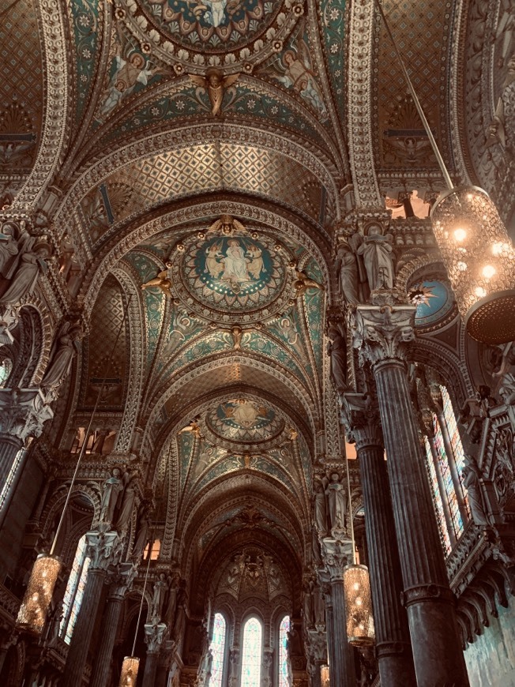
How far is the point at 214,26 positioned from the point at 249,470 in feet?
54.4

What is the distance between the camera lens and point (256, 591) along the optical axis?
2950 centimetres

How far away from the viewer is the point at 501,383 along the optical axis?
7.98 m

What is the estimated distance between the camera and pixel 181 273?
16.1 metres

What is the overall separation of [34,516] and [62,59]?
34.4 ft

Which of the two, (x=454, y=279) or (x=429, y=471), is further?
(x=429, y=471)

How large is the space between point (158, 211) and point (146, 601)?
14193mm

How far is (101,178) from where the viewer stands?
1168 cm

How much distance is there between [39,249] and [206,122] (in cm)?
461

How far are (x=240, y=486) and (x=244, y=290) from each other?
11.4 metres

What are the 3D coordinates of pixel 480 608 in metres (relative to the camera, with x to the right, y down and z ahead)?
(3.46, 4.11, 8.96)

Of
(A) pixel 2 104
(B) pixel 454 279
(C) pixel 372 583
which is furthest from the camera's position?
(A) pixel 2 104

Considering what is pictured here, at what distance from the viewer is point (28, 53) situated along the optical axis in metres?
11.1

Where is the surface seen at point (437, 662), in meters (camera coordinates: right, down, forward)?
(1.65, 2.92, 5.30)

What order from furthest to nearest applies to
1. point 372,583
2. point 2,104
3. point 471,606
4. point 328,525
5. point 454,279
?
point 328,525, point 2,104, point 471,606, point 372,583, point 454,279

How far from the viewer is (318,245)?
12.4 metres

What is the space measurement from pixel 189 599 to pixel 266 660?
515 cm

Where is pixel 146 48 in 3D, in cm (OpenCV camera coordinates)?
(-219, -583, 1141)

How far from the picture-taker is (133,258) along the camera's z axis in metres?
15.4

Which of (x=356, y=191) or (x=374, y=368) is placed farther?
(x=356, y=191)

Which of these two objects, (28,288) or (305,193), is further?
(305,193)

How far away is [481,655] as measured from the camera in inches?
351

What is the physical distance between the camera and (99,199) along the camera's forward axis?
12.5m
